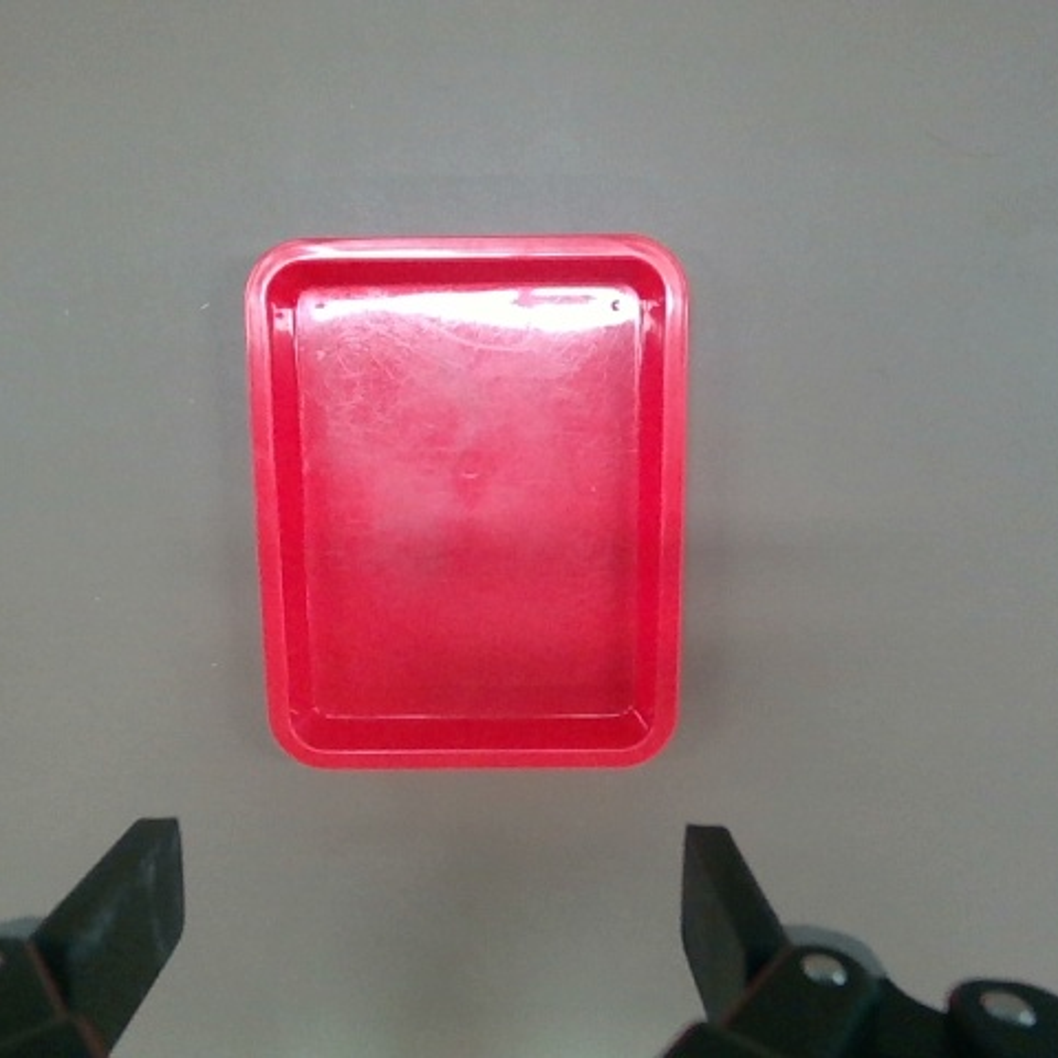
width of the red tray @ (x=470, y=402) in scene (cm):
26.1
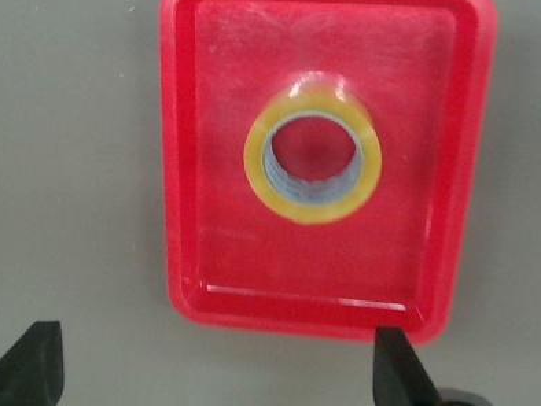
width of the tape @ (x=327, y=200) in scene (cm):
11.2
